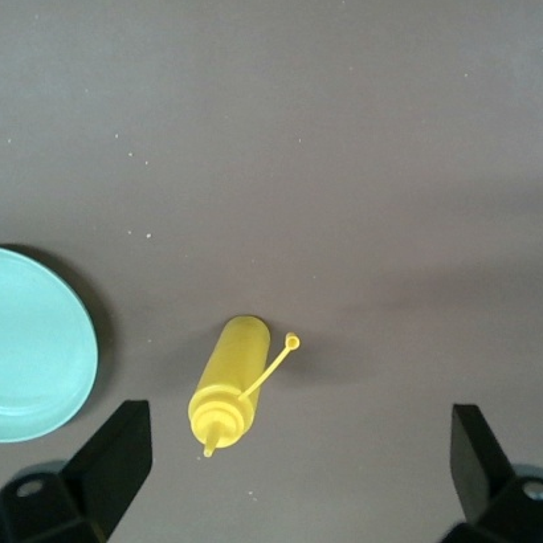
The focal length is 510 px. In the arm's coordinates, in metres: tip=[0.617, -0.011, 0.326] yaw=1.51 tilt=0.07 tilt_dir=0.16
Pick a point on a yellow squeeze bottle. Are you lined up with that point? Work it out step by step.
Yellow squeeze bottle: pixel (223, 404)
Spot straight below the gripper: (319, 228)
Offset right in the image ≈ -0.069 m
Offset up in the image ≈ -0.101 m
Image right, in the arm's axes = (cos(yaw), sin(yaw)) = (cos(1.51), sin(1.51)) = (0.061, 0.998)
Image up, in the arm's axes = (-sin(yaw), cos(yaw)) = (-0.998, 0.061)
Move = offset right × image right + offset up × image up = -0.069 × (0.061, 0.998) + (-0.101) × (-0.998, 0.061) = (0.097, -0.075) m
Goal = tip + move = (0.617, -0.011) + (0.097, -0.075) = (0.714, -0.086) m
Distance to move = √(0.097² + (-0.075)²) = 0.123 m
Lined up (within 0.02 m)? 0.123 ≥ 0.02, so no
